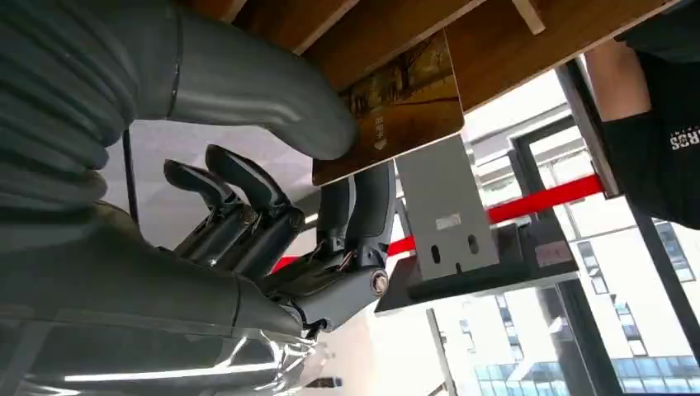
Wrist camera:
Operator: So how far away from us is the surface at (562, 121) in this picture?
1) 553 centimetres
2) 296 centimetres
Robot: 2
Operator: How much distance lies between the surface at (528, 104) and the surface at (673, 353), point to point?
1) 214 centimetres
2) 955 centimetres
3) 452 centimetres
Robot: 1
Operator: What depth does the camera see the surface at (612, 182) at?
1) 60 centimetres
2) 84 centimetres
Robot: 2
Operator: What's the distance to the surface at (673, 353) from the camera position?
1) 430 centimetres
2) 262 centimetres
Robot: 2
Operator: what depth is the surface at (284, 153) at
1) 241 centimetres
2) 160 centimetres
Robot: 1
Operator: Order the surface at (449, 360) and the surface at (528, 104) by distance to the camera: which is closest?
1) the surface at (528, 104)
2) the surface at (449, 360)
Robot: 1
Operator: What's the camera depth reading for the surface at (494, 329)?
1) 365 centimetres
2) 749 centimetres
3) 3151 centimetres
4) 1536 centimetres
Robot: 1
